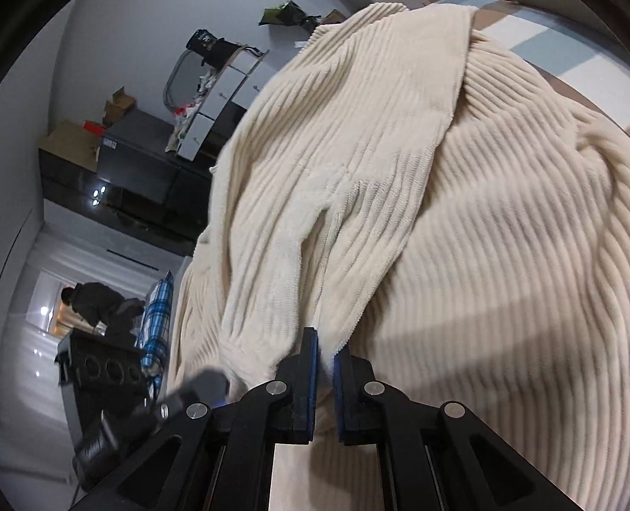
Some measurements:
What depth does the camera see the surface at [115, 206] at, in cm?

It's 180.7 centimetres away.

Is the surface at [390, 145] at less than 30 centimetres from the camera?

Yep.

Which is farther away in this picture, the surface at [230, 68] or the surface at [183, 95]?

That's the surface at [183, 95].

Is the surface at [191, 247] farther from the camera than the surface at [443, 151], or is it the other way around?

The surface at [191, 247] is more distant.

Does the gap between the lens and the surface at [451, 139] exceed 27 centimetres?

Nope.

